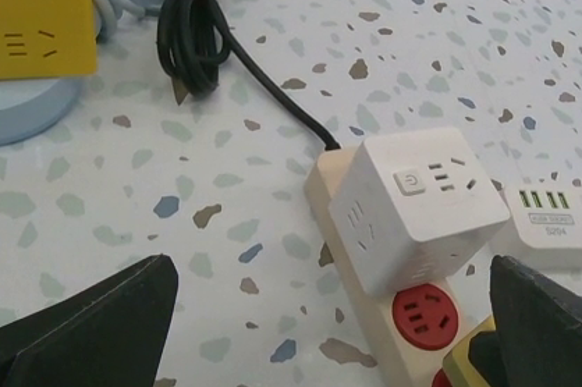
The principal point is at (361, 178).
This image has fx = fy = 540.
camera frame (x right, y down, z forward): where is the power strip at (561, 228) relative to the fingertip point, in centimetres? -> (13.7, 0.8, 19.8)
